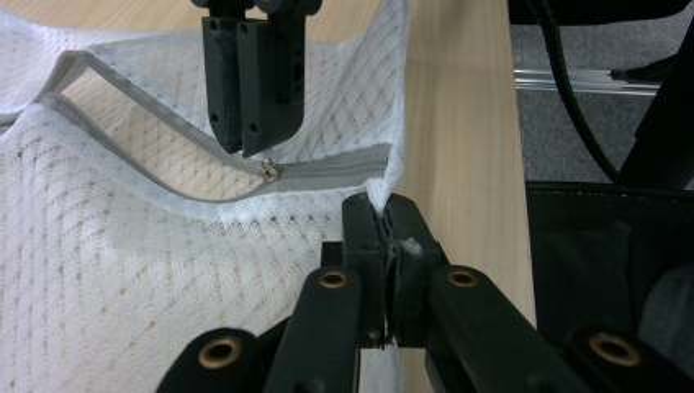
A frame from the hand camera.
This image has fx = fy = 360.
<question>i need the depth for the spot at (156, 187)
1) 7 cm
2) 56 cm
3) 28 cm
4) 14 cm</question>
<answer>4</answer>
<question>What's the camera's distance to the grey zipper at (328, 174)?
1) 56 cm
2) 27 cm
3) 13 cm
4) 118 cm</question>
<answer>3</answer>
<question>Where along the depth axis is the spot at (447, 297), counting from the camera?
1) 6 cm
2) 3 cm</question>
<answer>1</answer>
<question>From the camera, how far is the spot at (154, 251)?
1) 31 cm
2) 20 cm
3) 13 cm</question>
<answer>3</answer>
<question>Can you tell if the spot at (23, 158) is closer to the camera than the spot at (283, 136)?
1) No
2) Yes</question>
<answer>1</answer>
